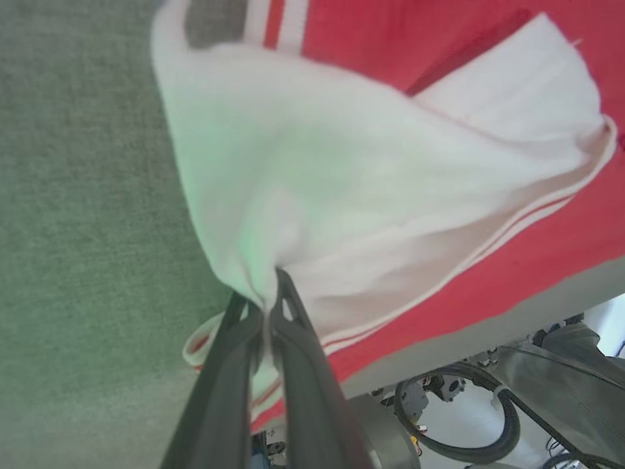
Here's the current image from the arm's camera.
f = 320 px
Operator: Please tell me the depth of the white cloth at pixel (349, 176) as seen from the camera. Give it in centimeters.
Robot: Somewhere near 9.9 centimeters.
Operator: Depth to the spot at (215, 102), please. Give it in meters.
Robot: It's 0.074 meters away.
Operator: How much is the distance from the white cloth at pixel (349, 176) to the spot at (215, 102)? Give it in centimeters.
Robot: 4.5 centimeters or so.
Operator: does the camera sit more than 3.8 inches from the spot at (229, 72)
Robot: No.
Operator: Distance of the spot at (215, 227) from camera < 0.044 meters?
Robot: No.
